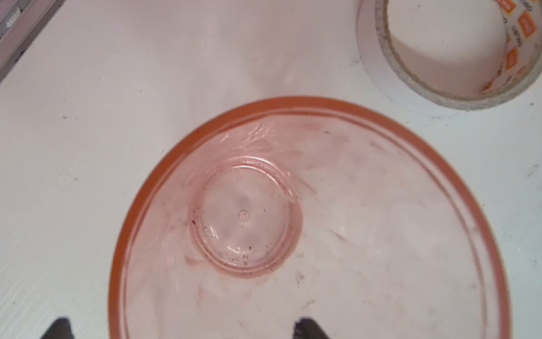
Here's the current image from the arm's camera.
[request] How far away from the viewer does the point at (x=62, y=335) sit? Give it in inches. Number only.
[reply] 3.3
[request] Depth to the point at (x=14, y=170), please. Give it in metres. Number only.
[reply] 0.210
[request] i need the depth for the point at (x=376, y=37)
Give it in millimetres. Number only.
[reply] 220
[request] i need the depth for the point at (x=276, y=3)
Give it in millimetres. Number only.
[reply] 235
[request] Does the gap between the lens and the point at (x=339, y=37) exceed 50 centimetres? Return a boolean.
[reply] False
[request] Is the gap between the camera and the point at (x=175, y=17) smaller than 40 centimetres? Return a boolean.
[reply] True
